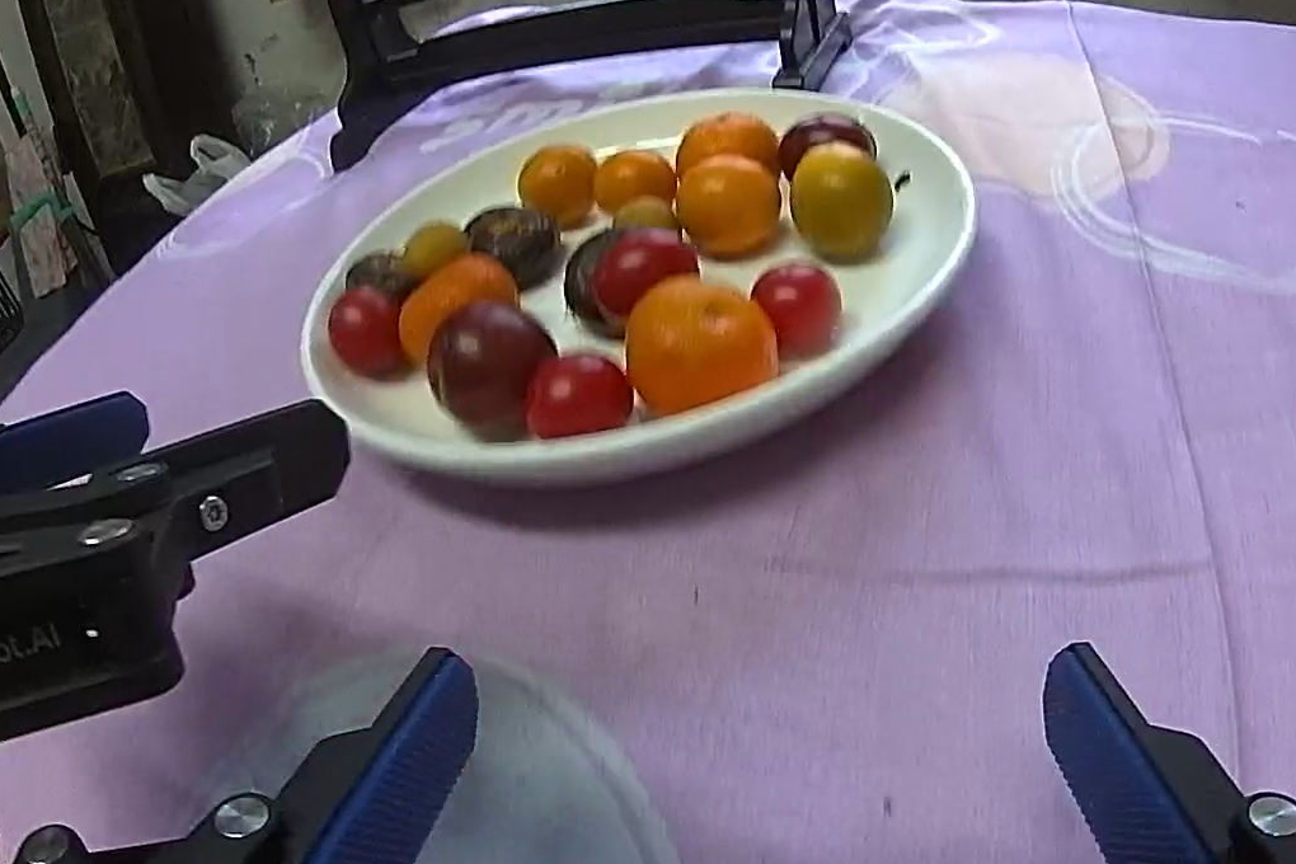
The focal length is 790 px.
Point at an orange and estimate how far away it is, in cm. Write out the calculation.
Pixel: (698, 342)
Opposite edges: (625, 364), (763, 313)
Size in the image = √((763 − 625)² + (364 − 313)²) = 147 px
True size ≈ 4.1 cm
Distance = focal length × true size / size in the image = 790 × 4.1 / 147 = 22.0 cm
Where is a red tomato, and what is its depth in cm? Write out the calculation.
Pixel: (578, 394)
Opposite edges: (528, 401), (631, 385)
Size in the image = √((631 − 528)² + (401 − 385)²) = 104 px
True size ≈ 2.8 cm
Distance = focal length × true size / size in the image = 790 × 2.8 / 104 = 21.3 cm
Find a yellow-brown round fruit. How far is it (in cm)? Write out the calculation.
Pixel: (839, 193)
Opposite edges: (790, 203), (893, 203)
Size in the image = 893 − 790 = 103 px
True size ≈ 3.7 cm
Distance = focal length × true size / size in the image = 790 × 3.7 / 103 = 28.4 cm
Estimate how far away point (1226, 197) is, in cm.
27.9
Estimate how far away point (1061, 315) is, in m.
0.250
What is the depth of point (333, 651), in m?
0.195
